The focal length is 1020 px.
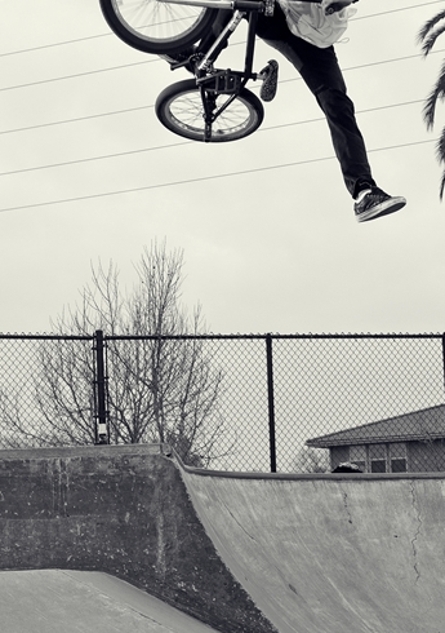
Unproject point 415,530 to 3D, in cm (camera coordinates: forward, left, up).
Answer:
(775, -147, -163)

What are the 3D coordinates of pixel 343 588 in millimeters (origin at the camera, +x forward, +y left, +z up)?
(6927, -826, -1851)

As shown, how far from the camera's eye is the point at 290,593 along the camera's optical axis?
6540 millimetres

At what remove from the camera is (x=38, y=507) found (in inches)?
248

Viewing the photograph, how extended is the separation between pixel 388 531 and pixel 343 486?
0.62 m

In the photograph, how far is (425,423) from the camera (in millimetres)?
18440

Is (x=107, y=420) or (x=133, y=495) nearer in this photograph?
(x=133, y=495)

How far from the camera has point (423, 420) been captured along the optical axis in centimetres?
1735

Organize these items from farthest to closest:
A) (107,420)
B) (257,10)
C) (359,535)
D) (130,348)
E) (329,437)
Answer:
(130,348) > (329,437) > (107,420) > (359,535) > (257,10)

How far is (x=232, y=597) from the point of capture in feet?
19.1

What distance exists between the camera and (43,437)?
47.6ft

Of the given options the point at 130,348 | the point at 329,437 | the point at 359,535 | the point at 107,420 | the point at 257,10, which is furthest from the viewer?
the point at 130,348

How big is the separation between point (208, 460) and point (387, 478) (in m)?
5.48

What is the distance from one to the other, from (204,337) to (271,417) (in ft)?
3.73

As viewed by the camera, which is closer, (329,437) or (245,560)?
(245,560)

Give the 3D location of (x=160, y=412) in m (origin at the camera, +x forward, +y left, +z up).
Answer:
(15.36, 0.93, -1.44)

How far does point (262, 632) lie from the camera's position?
5737 millimetres

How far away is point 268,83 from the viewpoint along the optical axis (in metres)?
6.39

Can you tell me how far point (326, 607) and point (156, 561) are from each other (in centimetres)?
126

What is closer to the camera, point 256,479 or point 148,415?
point 256,479

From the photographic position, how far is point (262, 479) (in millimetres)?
7938

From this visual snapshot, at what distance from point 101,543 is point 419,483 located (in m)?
3.16

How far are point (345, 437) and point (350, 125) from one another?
9513 mm
